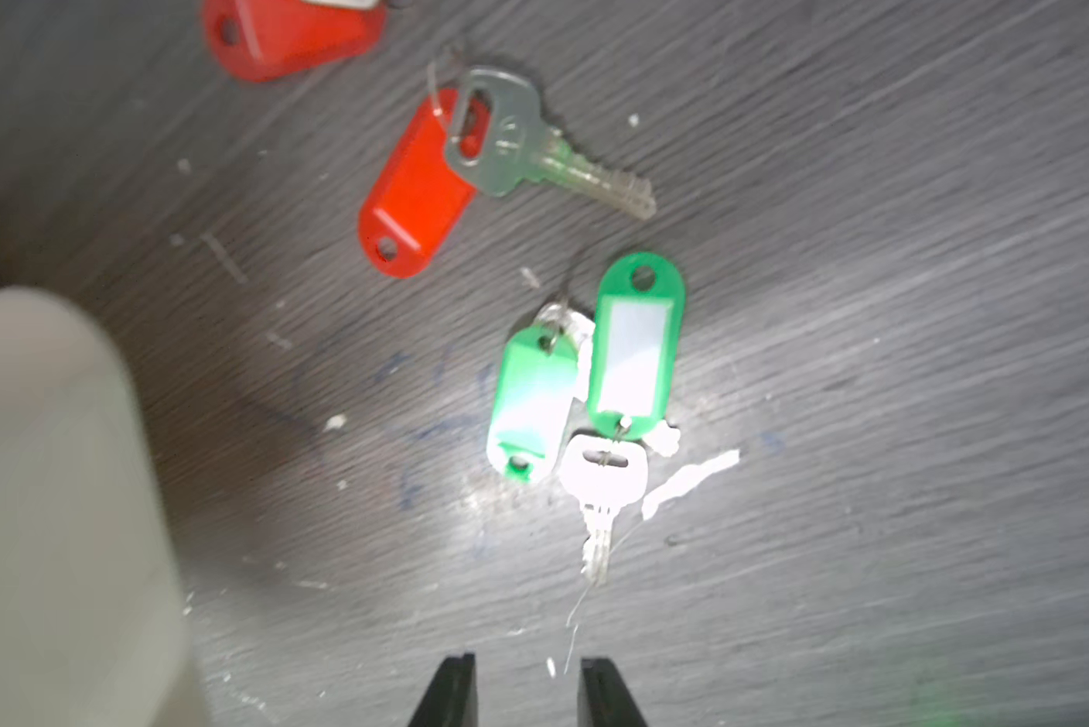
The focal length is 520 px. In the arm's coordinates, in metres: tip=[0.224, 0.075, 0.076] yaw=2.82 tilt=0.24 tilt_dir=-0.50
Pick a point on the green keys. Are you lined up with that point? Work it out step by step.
Green keys: pixel (634, 351)
Spot straight below the gripper: (597, 468)
Gap right in the image ≈ 0.009 m
Gap up in the image ≈ 0.037 m
Image right, in the arm's axes = (cos(yaw), sin(yaw)) = (cos(2.82), sin(2.82)) = (-0.949, 0.316)
Image up, in the arm's axes = (-sin(yaw), cos(yaw)) = (-0.316, -0.949)
Move = gap right * image right + gap up * image up = 0.009 * (-0.949, 0.316) + 0.037 * (-0.316, -0.949) = (-0.020, -0.032) m
Goal = tip + move = (0.224, 0.075) + (-0.020, -0.032) = (0.204, 0.043) m
Distance to move = sqrt((-0.020)^2 + (-0.032)^2) = 0.038 m
Lined up (within 0.02 m)? 0.038 >= 0.02, so no
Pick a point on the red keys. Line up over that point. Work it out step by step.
Red keys: pixel (416, 200)
Spot straight below the gripper: (597, 468)
Gap right in the image ≈ -0.050 m
Gap up in the image ≈ 0.070 m
Image right, in the arm's axes = (cos(yaw), sin(yaw)) = (cos(2.82), sin(2.82)) = (-0.949, 0.316)
Image up, in the arm's axes = (-sin(yaw), cos(yaw)) = (-0.316, -0.949)
Move = gap right * image right + gap up * image up = -0.050 * (-0.949, 0.316) + 0.070 * (-0.316, -0.949) = (0.025, -0.082) m
Goal = tip + move = (0.224, 0.075) + (0.025, -0.082) = (0.249, -0.007) m
Distance to move = sqrt(0.025^2 + (-0.082)^2) = 0.086 m
Lined up to begin with (within 0.02 m)? 0.086 >= 0.02, so no
